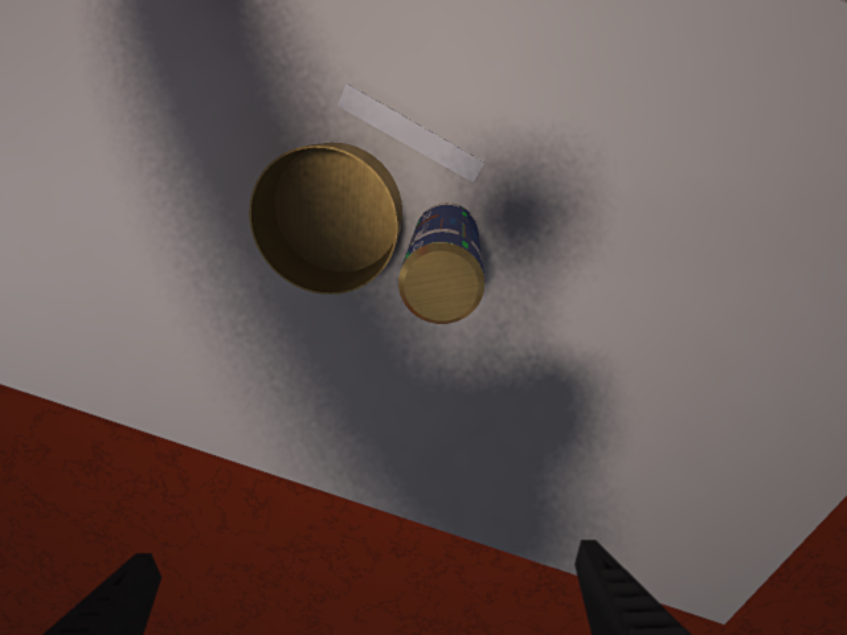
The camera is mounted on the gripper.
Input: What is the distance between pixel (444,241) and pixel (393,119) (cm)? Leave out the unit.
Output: 14.4
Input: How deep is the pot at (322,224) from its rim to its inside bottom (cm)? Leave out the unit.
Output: 4.7
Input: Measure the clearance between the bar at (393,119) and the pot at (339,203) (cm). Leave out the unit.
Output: 2.0
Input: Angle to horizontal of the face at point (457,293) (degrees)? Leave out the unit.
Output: 0
